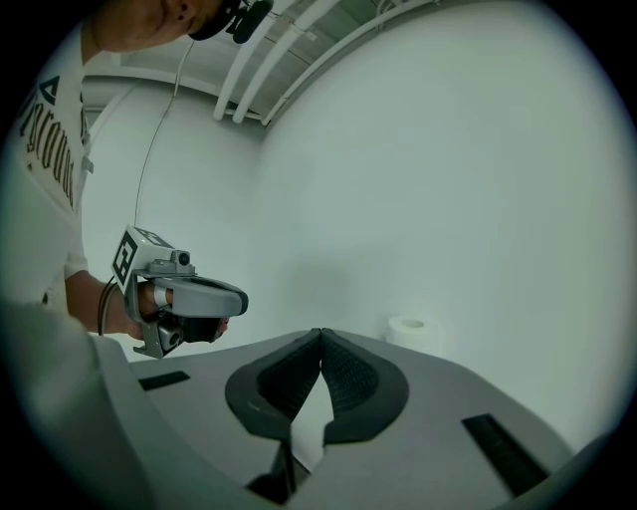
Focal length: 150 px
[request] the point at (367, 211) vs the point at (267, 288), which is further away
Answer in a sentence.
[reply] Out of the point at (367, 211) and the point at (267, 288), the one further from the camera is the point at (267, 288).
[request] Which object lies further away from the lens, the point at (367, 190) or the point at (235, 207)? Answer in a sentence.
[reply] Comparing how far the point at (367, 190) and the point at (235, 207) are from the camera, the farther is the point at (235, 207).
[request] How far is the point at (246, 226) from where the picture was taken? Answer in a sentence.
[reply] Seen from the camera, the point at (246, 226) lies at a depth of 104.5 cm.
[request] In this picture, how far from the camera is the point at (440, 288)? Answer in a sentence.
[reply] Along the camera's viewing axis, the point at (440, 288) is 23.1 cm out.
